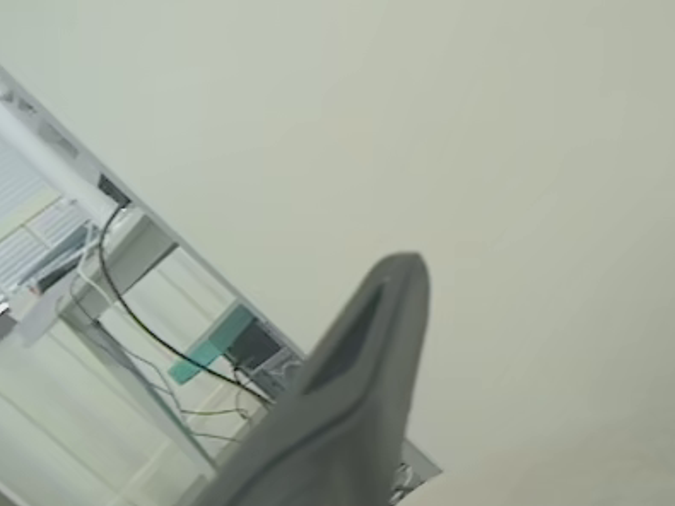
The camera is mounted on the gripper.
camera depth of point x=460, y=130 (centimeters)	83.5
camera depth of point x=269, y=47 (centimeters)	93.0
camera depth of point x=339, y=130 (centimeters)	95.2
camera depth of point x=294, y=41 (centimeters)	89.8
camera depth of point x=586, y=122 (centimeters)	72.8
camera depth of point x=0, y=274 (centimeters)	253.8
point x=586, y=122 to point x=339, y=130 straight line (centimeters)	31.1
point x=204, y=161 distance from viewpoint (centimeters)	116.3
